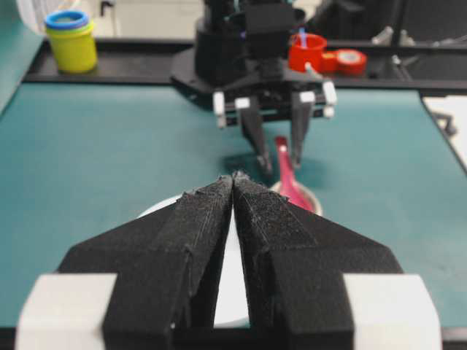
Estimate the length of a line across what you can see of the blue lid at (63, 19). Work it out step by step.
True size ≈ 6.2 cm
Edges: (44, 21), (87, 18)
Size in pixels = √((87 − 44)² + (21 − 18)²) = 43 px
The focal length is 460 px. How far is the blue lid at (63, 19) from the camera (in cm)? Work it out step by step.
Distance = focal length × true size ÷ size in pixels = 460 × 6.2 ÷ 43 = 66.3 cm
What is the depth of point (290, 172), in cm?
47.2
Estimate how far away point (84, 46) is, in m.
0.70
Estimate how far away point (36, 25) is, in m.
0.78
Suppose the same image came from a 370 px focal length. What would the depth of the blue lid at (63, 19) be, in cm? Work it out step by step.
Distance = focal length × true size ÷ size in pixels = 370 × 6.2 ÷ 43 = 53.3 cm
